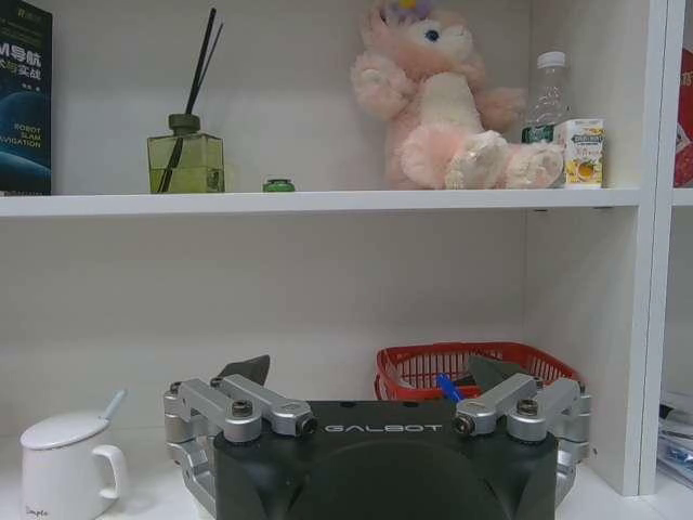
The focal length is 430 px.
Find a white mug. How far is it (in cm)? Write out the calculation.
Position in the image: (65, 460)
Opposite edges: (23, 456), (123, 454)
Size in the image = sqrt((123 - 23)**2 + (456 - 454)**2) = 100 px
Real size ~ 9.9 cm
Depth = focal length * real size / size in the image = 430 * 9.9 / 100 = 42.6 cm
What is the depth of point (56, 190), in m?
0.62
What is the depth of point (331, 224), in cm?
65.6
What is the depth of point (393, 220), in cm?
66.3
